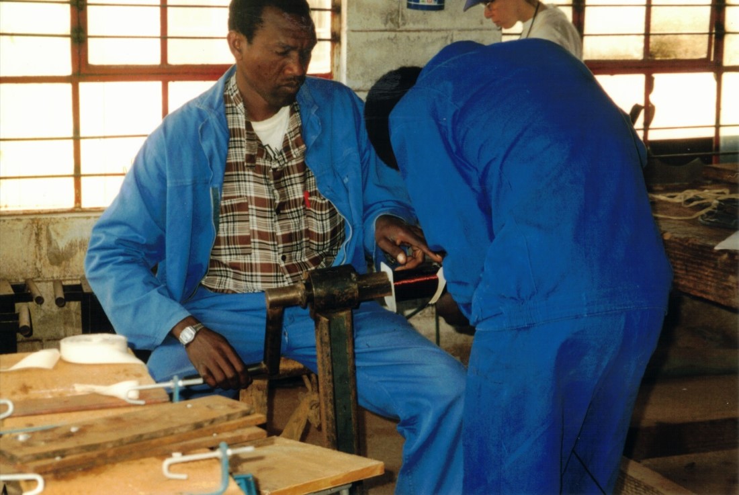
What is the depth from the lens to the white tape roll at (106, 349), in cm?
182.2
